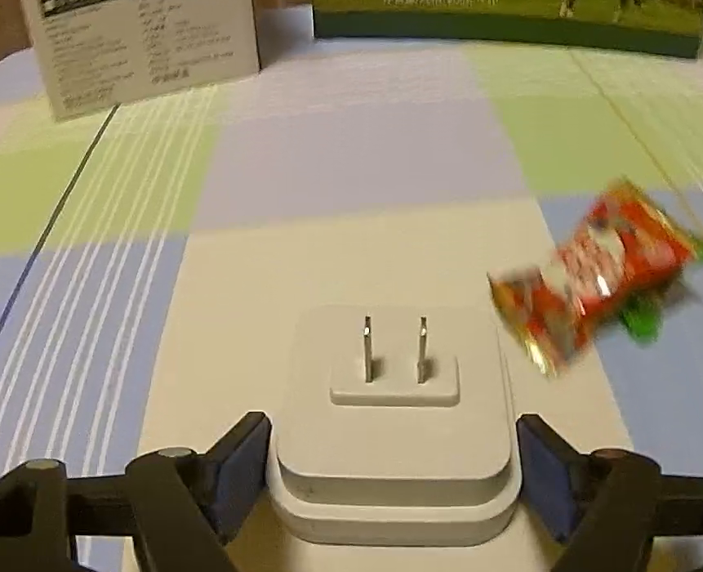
Find the checked counter. Give the pixel, then the depth in centimetres.
x=329, y=184, 26.3 centimeters

What's the camera depth reading for the spot at pixel x=370, y=507?
approx. 13.4 centimeters

Work out how far the spot at pixel x=163, y=320 is from the camera's viewpoint.
approx. 20.9 centimeters

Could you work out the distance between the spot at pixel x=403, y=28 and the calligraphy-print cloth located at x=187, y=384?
calligraphy-print cloth not found

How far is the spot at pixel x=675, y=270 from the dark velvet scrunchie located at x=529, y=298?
not visible

